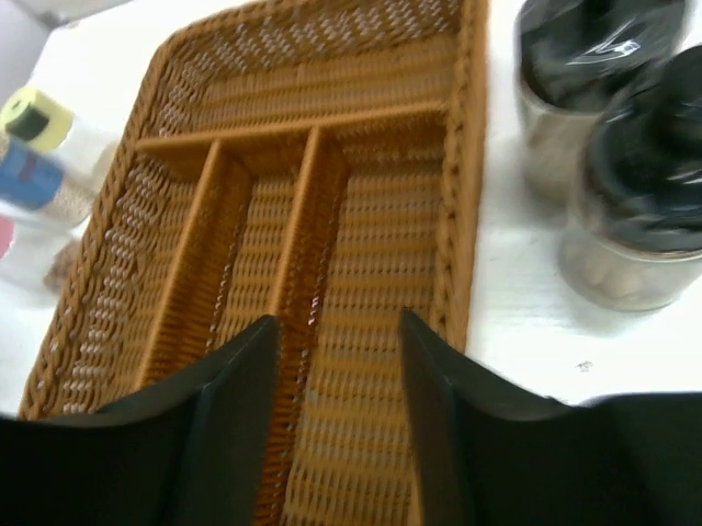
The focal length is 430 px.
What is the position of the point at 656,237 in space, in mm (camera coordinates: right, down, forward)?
(104, -10, 147)

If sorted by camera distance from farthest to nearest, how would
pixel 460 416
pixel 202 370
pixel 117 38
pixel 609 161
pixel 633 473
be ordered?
pixel 117 38, pixel 609 161, pixel 202 370, pixel 460 416, pixel 633 473

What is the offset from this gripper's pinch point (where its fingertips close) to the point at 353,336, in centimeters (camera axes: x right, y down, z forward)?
(0.6, 2.5, 12.6)

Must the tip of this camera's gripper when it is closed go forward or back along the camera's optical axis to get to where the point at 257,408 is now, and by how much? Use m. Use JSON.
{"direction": "back", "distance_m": 0.042}

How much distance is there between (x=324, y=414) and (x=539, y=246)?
16.5cm

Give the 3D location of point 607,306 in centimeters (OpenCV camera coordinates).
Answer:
(13.5, 2.1, 22.8)

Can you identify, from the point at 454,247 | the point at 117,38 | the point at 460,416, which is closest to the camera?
the point at 460,416

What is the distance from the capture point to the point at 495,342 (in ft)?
0.813

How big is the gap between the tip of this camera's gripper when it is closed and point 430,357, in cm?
5.6

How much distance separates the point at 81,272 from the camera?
0.322 meters

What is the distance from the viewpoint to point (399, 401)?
251 millimetres

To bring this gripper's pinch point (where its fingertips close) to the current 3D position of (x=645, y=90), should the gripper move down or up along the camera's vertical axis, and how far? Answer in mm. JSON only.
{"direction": "up", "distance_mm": 77}

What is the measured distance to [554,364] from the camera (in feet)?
0.760

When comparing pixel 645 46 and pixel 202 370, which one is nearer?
pixel 202 370

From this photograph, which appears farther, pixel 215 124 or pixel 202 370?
pixel 215 124

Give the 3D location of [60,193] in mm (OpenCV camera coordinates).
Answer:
(-285, -72, 416)

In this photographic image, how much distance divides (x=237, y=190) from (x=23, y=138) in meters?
0.201

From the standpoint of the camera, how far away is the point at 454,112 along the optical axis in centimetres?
23.8

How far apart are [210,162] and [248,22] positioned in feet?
0.446

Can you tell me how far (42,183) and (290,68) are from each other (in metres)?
0.256

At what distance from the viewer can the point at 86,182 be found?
1.424 ft

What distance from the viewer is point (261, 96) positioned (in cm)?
38.6

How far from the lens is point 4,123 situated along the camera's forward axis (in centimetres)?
35.9

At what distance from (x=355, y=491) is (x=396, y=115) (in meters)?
0.218

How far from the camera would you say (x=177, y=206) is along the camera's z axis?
37.4 centimetres

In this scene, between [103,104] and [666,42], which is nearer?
[666,42]
